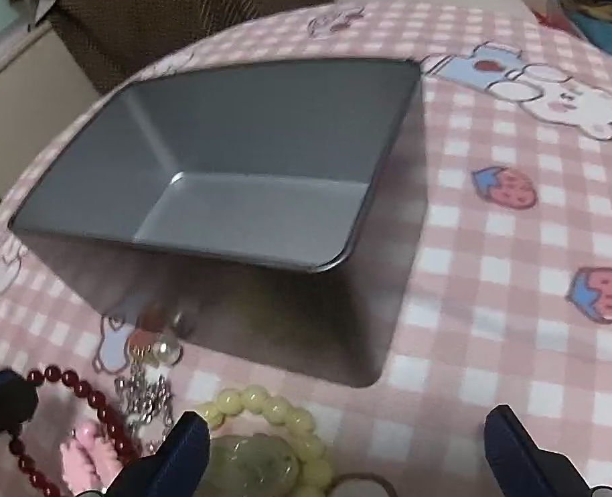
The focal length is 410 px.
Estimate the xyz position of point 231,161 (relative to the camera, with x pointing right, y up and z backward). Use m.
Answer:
(-0.039, 0.046, -0.211)

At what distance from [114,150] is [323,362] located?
14.7cm

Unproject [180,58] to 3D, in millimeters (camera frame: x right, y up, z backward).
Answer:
(-128, 195, -376)

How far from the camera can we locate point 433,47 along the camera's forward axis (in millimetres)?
276

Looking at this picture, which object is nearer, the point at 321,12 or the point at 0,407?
the point at 0,407

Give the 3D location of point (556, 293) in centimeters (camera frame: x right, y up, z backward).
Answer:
(9.6, -1.5, -13.7)

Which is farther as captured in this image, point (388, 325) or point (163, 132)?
point (163, 132)

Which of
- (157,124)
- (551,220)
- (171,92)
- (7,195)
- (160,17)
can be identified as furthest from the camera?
(160,17)

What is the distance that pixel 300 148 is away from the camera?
0.187 m

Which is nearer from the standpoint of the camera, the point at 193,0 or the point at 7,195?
the point at 7,195

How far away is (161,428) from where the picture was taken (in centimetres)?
14.2

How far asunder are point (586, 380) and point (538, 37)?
283mm

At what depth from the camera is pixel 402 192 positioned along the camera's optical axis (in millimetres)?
123

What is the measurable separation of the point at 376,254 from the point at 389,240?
0.012 m

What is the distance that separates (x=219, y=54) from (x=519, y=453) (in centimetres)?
37.9

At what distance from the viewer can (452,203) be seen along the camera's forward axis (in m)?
0.176

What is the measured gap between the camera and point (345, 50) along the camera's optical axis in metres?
0.296

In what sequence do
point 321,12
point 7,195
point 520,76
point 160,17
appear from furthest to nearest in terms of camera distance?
point 160,17 → point 321,12 → point 7,195 → point 520,76

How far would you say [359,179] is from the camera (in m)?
0.191

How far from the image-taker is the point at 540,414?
0.112 m

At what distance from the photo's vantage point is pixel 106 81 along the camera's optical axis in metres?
0.925

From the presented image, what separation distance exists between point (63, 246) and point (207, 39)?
1.132ft

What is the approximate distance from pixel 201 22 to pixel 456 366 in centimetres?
82.4
